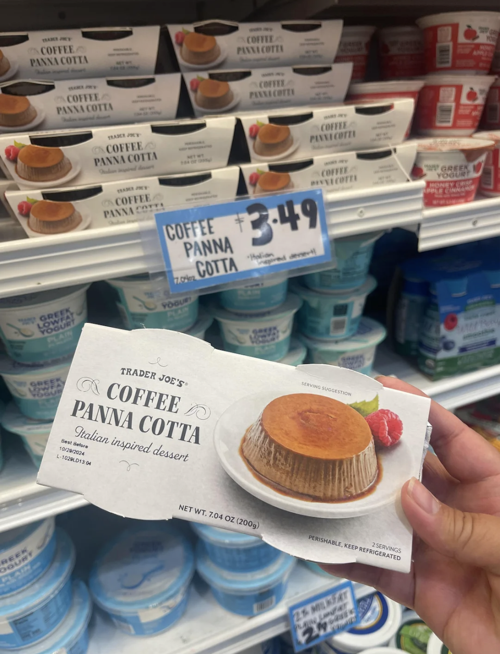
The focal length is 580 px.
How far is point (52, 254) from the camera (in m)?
0.355
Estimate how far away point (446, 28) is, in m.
0.495
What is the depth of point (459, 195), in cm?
46.9
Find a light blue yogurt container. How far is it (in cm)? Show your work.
Position in the image: (143, 577)
Edge pixels: (124, 631), (165, 523)
Apparent size = √((165 − 124)² + (631 − 523)²) = 116 px
Actual size ≈ 11.2 cm
Depth = focal length × actual size / apparent size = 580 × 11.2 / 116 = 56.0 cm
